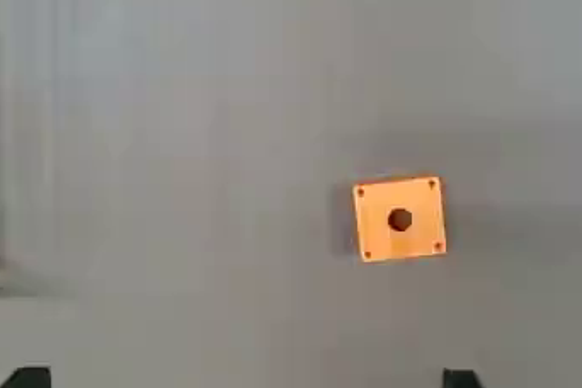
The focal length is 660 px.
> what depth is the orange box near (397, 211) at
The estimated depth of the orange box near (397, 211) from the camera is 59.8 cm.
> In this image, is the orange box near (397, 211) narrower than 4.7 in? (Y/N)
Y
